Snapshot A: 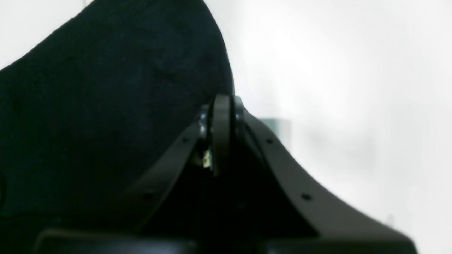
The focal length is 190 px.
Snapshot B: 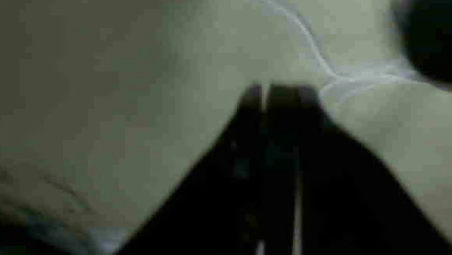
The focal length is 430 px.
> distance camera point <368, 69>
74.2 cm
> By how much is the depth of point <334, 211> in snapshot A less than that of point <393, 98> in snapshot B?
70.9 cm
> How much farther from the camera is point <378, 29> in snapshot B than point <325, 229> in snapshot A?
64.3 cm
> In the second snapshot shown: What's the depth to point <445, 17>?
61.4 cm
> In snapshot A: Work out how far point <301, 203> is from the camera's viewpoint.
5.5 cm
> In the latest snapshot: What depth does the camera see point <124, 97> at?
98.2 cm
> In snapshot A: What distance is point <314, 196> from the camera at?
5.7 cm
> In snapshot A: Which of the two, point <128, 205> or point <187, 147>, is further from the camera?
point <187, 147>
